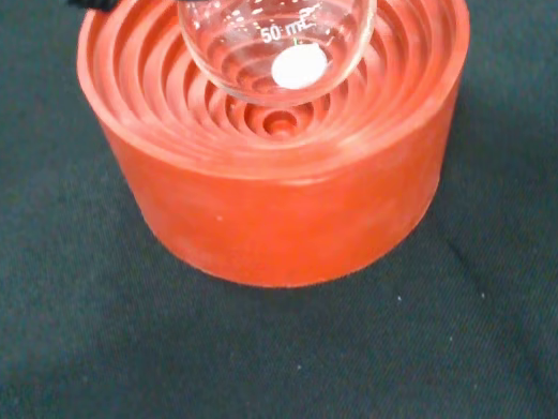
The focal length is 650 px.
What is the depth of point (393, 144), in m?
0.138
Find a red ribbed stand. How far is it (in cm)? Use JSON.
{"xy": [262, 196], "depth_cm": 13.9}
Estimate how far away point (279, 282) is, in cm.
17.0
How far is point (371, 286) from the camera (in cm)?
17.1
